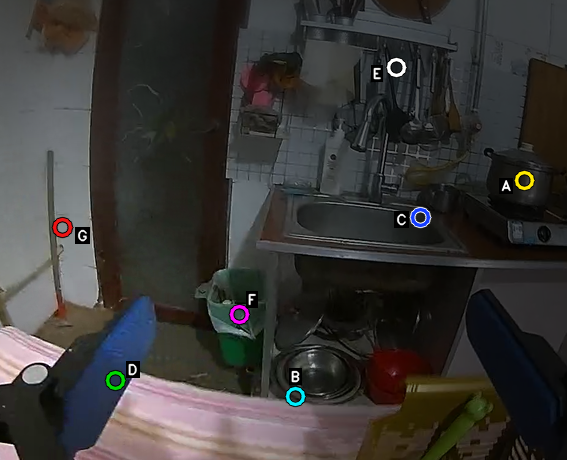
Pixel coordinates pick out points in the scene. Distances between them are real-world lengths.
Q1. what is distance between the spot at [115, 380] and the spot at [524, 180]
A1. 127 cm

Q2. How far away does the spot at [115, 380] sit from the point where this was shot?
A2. 9 cm

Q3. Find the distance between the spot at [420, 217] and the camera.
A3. 128 cm

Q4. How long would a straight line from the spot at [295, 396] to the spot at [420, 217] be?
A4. 75 cm

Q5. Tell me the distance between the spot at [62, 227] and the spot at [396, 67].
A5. 166 cm

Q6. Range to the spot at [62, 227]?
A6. 163 cm

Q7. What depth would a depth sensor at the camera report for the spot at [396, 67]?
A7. 126 cm

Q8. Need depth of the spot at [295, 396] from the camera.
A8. 117 cm

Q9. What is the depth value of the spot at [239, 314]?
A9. 123 cm

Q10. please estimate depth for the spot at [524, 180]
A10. 104 cm

